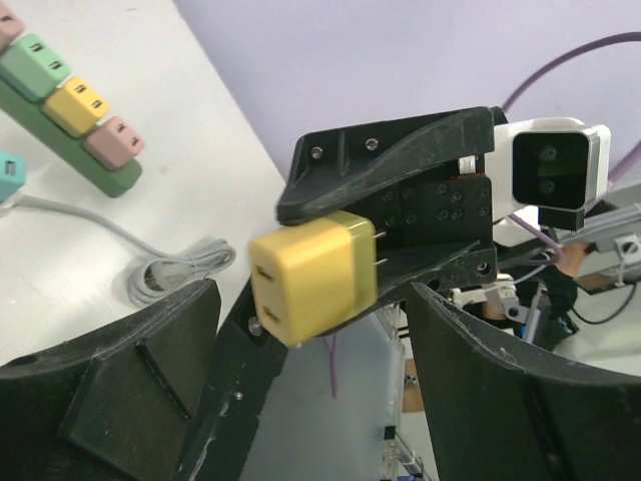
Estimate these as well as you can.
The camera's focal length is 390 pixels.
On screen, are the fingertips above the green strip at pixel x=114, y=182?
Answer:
No.
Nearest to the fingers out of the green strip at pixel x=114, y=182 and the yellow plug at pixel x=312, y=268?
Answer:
The yellow plug.
